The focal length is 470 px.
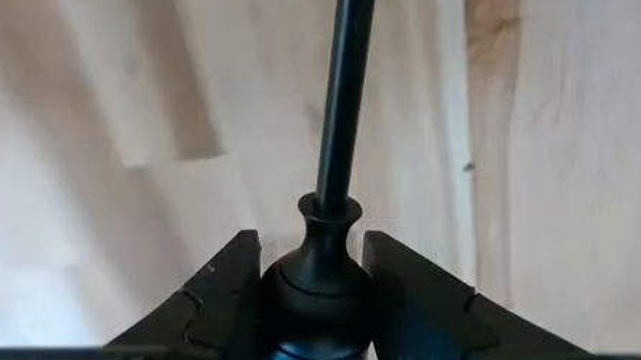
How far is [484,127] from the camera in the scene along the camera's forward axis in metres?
0.175

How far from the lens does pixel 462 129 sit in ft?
0.579

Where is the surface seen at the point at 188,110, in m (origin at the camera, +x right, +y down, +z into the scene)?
(-0.052, -0.027, 0.181)

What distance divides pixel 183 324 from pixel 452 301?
40mm

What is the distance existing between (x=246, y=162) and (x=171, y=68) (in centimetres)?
4.7

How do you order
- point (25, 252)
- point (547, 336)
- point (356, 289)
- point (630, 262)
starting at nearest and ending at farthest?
1. point (547, 336)
2. point (356, 289)
3. point (630, 262)
4. point (25, 252)

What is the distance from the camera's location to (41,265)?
0.228 metres

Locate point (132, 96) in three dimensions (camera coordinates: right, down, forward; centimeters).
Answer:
(-7.5, -3.3, 17.9)

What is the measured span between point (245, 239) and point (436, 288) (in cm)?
4.1

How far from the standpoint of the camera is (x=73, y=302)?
0.782ft

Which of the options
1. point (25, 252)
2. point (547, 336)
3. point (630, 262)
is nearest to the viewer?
point (547, 336)

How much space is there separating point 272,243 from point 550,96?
12.1cm

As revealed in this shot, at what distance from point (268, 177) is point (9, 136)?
0.117 m

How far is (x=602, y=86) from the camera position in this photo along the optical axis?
16.5 centimetres

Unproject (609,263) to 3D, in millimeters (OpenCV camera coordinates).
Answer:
(114, 33, 199)

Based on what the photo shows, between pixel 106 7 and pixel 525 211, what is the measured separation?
0.579 ft

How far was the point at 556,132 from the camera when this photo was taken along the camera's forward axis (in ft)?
0.571

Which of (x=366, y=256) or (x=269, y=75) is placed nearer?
(x=366, y=256)

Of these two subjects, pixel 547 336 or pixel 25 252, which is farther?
pixel 25 252

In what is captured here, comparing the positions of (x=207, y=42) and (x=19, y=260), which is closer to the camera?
(x=207, y=42)

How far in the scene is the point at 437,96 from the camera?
0.561 feet

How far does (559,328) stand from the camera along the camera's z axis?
0.716 ft

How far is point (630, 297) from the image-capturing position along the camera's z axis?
0.207 meters
